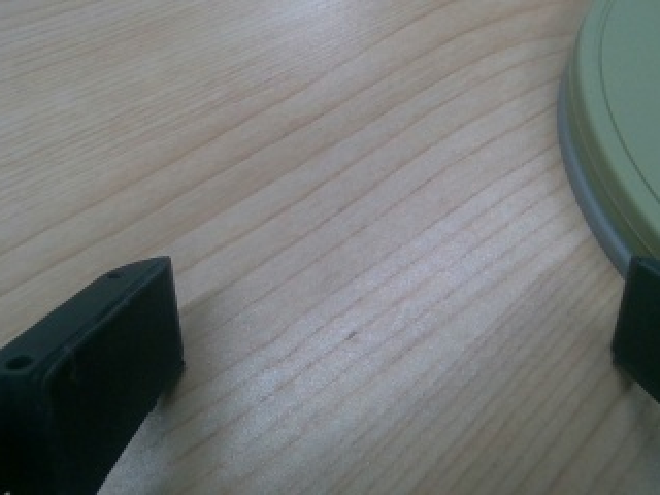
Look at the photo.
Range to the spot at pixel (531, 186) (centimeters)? 11.2cm
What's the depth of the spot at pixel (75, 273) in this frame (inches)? 4.2in
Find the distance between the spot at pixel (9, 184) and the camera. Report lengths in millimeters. 119mm
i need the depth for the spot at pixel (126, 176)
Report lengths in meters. 0.118m
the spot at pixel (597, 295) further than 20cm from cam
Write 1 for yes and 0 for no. 0
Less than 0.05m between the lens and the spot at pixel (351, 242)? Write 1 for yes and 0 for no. 0
